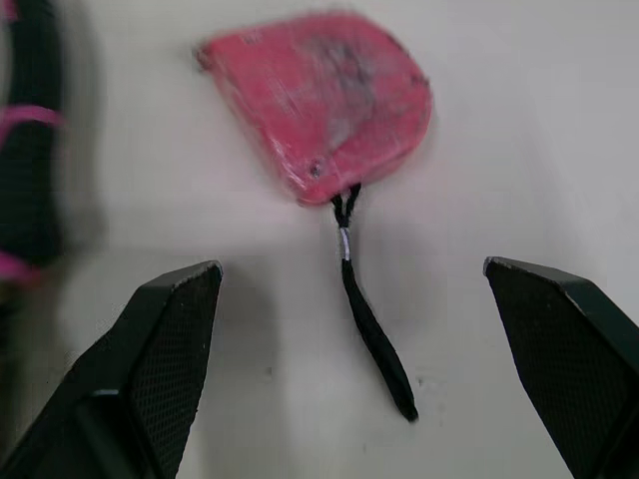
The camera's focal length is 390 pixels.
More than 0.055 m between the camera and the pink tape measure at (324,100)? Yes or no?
yes
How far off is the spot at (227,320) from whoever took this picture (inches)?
Depth: 3.9 in.
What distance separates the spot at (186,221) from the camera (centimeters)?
About 10.4 cm from the camera.
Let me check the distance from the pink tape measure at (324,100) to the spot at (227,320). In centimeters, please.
I get 6.6 cm.
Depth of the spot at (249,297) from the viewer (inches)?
It's about 4.0 in away.
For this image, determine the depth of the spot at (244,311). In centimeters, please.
Its depth is about 10.0 cm.
